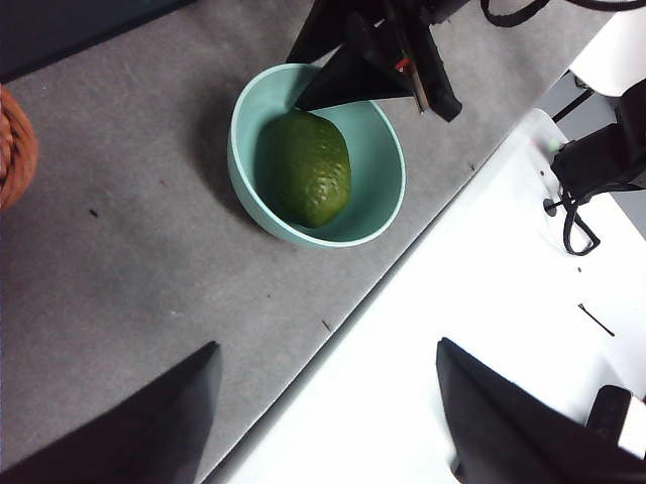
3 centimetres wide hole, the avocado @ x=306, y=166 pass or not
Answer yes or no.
no
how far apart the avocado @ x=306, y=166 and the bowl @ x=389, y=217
Looks like 5.9 centimetres.
